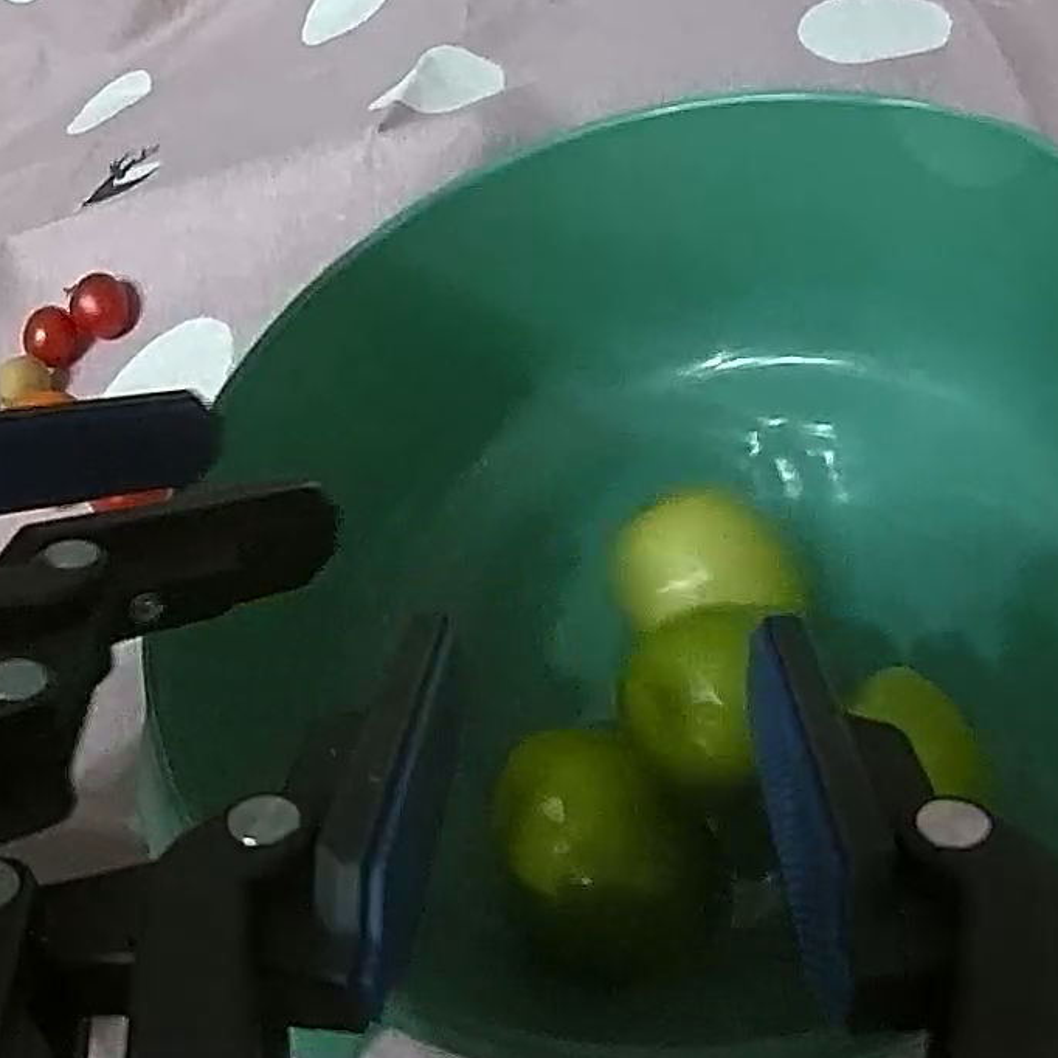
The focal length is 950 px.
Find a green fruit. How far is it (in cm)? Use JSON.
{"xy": [697, 548], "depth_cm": 18.0}
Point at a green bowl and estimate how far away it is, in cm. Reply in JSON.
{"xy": [1015, 421], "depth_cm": 21.0}
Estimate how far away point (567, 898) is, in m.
0.142
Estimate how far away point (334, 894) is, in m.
0.070
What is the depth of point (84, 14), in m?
0.595
